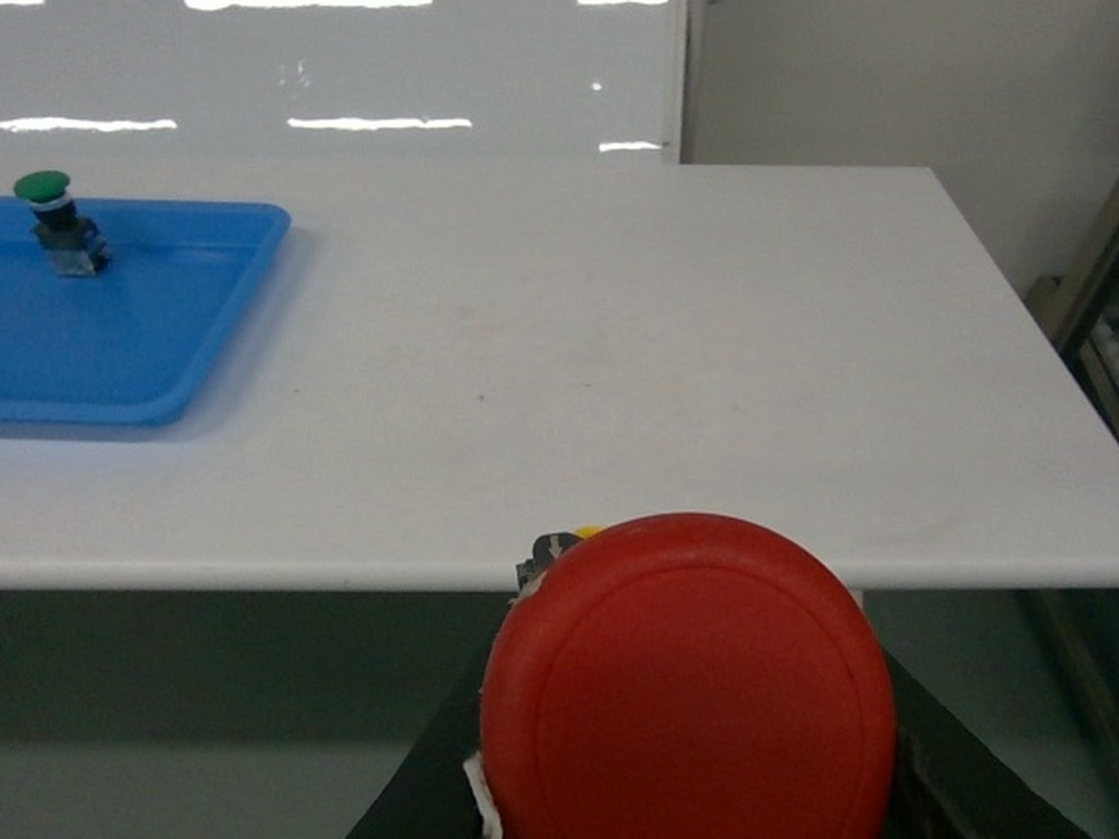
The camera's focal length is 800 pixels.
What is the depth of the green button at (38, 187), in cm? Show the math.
True span ≈ 3.7 cm
Endpoints: (14, 187), (65, 187)
Apparent span = 65 - 14 = 51 px
Depth = focal length * true span / apparent span = 800 * 3.7 / 51 = 58.0 cm
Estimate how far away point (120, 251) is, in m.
0.657
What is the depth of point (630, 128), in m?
0.788
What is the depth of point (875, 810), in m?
0.070
